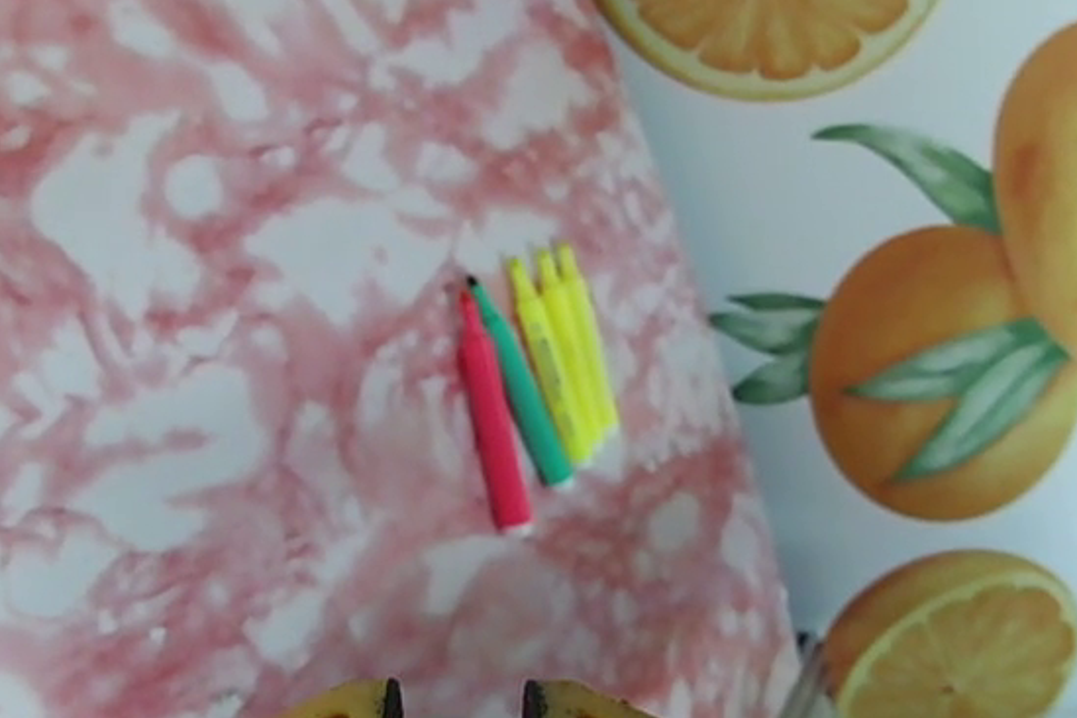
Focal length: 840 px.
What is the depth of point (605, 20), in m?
0.77
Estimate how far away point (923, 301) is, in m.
0.64
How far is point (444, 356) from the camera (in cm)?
40.3
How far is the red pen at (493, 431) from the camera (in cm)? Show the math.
True size ≈ 12.2 cm
Edge pixels: (462, 291), (516, 532)
Size in the image = √((516 − 462)² + (532 − 291)²) = 247 px
Distance = focal length × true size ÷ size in the image = 840 × 12.2 ÷ 247 = 41.5 cm
